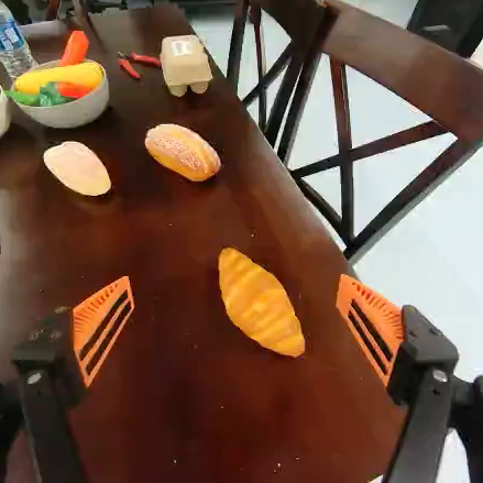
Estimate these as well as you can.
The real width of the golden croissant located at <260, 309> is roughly 66 mm.
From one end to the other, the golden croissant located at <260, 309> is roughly 133 mm.
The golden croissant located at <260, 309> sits 274 mm from the camera.
